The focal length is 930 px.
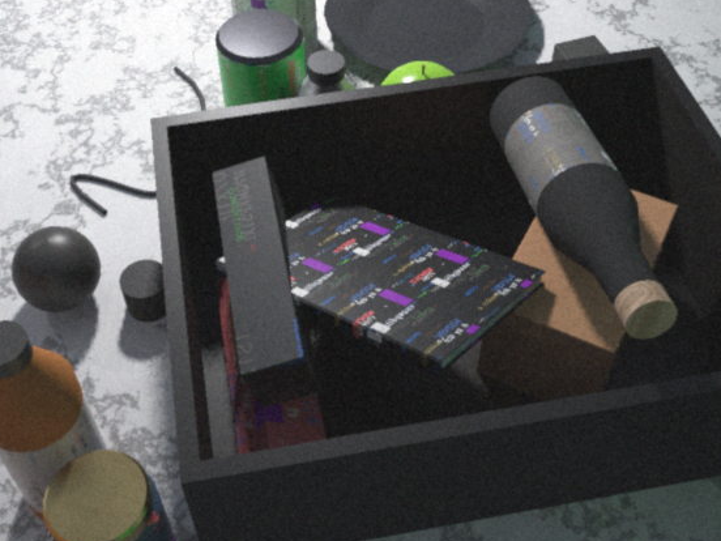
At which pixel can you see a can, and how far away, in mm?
(260, 58), 749 mm

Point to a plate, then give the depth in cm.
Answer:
(427, 11), 96.2 cm

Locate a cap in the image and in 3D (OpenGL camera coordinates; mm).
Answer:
(144, 290), at (-163, -15, -698)

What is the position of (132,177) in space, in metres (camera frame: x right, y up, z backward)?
(-0.202, 0.083, -0.818)

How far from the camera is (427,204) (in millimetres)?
792

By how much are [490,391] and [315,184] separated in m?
0.221

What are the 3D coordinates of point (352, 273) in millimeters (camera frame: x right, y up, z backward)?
(-6, -2, -623)

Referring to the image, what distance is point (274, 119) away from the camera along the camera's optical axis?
70.0 centimetres

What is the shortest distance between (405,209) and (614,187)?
0.231 m

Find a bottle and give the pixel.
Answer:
(580, 199)

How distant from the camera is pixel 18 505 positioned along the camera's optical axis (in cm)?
62.4

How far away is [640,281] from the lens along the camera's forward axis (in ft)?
1.786

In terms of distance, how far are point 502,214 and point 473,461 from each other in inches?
11.24

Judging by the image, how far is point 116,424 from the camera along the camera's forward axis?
663mm

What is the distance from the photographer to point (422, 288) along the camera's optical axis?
0.608 meters

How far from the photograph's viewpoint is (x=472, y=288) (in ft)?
1.996

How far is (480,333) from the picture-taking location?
1.898 ft
